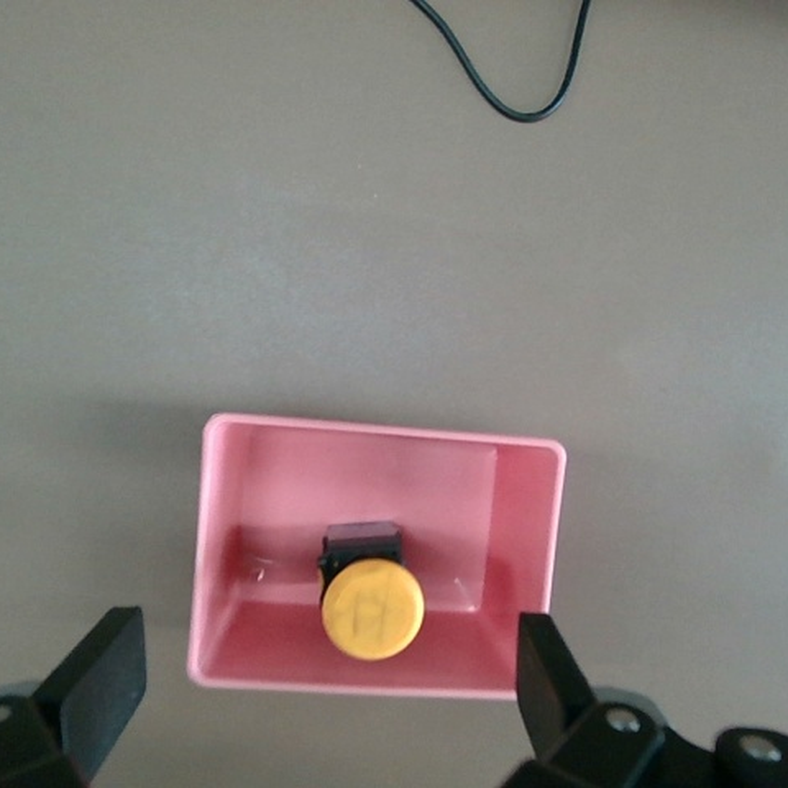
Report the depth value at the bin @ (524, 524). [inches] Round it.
11 inches
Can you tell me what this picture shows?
A robot's black gripper is over a plain grey surface, near a pink bin holding a black object with a round yellow top.
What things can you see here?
Pink bin, yellow-topped black object, dark cable, black gripper fingers
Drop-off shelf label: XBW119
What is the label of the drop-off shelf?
The drop-off shelf label is XBW119.
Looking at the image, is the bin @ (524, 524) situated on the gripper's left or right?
right
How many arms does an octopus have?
An octopus has eight arms.
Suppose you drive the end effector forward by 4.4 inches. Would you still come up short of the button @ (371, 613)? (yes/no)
no
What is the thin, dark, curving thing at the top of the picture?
A cable
